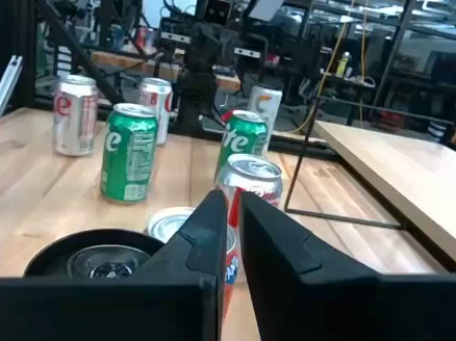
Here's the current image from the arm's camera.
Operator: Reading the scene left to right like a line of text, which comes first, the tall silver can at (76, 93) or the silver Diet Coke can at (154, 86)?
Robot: The tall silver can
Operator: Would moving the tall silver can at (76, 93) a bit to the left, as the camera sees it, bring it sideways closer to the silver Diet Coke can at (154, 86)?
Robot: No
